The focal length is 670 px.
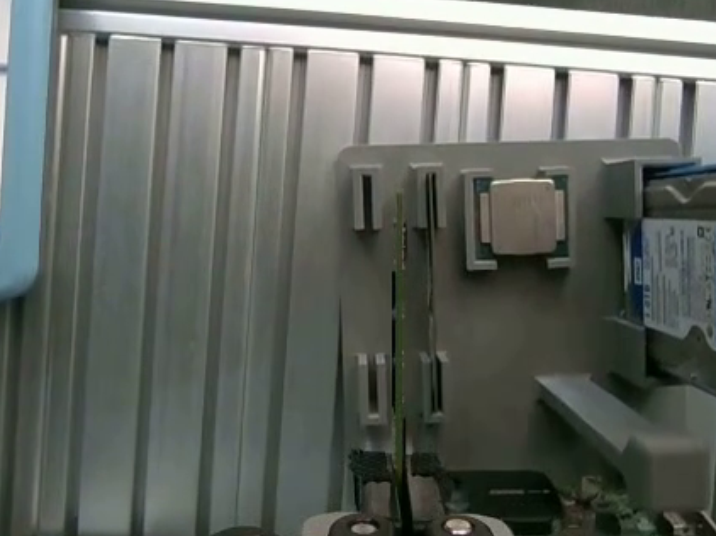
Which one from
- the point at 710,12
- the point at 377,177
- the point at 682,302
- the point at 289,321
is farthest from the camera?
the point at 710,12

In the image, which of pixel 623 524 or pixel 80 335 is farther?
pixel 80 335

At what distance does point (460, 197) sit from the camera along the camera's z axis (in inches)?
15.55

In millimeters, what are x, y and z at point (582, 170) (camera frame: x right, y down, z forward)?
(136, -59, 398)

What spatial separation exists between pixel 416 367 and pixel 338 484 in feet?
0.281

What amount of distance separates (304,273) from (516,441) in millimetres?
164

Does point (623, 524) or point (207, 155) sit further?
point (207, 155)

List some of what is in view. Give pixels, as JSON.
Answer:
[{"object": "ram", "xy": [401, 318]}]

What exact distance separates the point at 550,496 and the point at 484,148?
197 mm

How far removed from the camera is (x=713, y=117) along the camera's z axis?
40.4cm

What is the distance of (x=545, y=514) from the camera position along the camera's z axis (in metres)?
0.340

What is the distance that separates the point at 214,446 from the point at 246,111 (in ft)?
0.664

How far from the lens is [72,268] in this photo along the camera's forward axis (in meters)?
0.399

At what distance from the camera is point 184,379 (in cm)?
40.5

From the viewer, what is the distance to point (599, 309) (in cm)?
40.6

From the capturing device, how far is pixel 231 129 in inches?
15.60

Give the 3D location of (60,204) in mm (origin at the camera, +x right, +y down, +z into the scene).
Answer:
(-177, -38, 396)

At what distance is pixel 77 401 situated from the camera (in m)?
0.405
